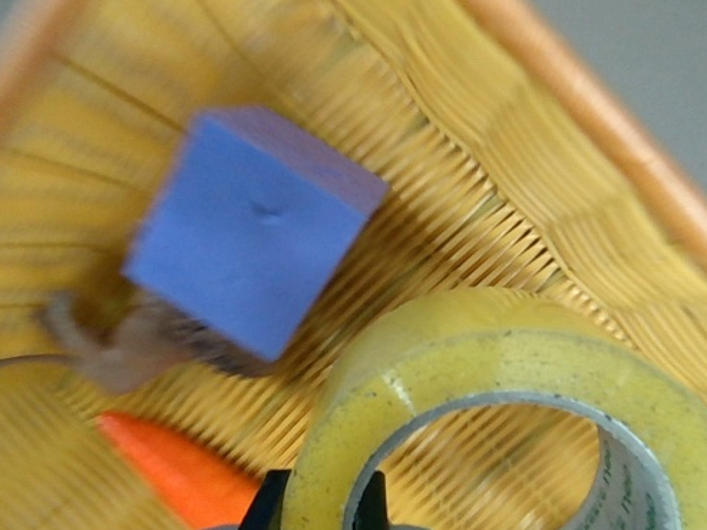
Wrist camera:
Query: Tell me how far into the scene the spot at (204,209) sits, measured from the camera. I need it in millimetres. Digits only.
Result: 184
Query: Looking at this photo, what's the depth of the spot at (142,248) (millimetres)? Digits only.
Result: 189
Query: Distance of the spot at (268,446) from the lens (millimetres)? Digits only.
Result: 261
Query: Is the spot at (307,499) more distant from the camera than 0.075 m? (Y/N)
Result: Y
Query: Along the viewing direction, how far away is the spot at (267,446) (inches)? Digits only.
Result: 10.3
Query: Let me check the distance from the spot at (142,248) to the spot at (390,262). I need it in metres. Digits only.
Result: 0.101
